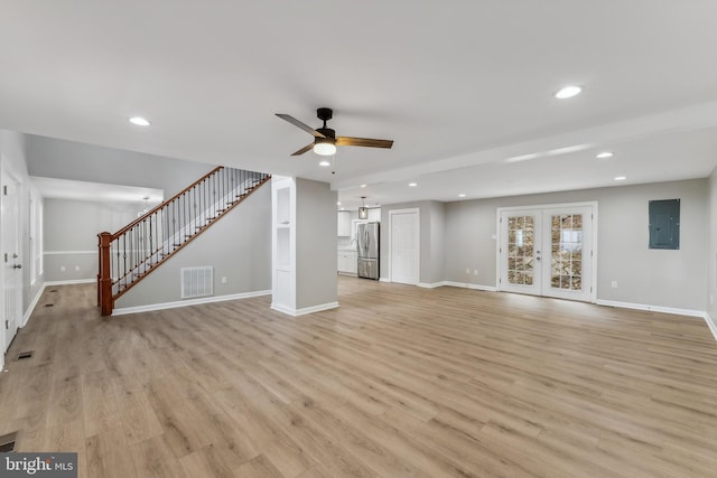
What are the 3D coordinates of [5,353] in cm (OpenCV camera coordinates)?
(-388, 126, 331)

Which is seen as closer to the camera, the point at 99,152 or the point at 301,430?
the point at 301,430

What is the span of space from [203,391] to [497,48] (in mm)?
3346

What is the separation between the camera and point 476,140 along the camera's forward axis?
128 inches

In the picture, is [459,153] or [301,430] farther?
[459,153]

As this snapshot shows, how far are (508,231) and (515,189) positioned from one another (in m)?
1.41

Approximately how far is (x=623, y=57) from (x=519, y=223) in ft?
19.6

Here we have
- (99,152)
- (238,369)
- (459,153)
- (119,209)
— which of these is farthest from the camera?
(119,209)

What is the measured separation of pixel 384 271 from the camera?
9219mm

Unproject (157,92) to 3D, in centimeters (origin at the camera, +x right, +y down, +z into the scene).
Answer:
(-148, -108, 222)

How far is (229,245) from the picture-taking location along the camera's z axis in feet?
21.0

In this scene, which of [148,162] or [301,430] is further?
[148,162]

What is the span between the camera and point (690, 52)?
5.63 feet

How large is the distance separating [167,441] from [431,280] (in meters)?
6.97

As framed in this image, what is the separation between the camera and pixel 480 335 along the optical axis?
13.7 feet

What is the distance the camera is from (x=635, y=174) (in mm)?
4828

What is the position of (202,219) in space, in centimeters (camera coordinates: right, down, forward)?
(-336, -41, 648)

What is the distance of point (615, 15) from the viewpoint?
1.44 m

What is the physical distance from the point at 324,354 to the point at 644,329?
4.74 metres

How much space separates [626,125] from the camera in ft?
8.80

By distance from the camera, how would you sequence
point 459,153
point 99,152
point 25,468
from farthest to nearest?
1. point 99,152
2. point 459,153
3. point 25,468

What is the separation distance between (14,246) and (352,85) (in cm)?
472

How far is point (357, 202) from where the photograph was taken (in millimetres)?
8758
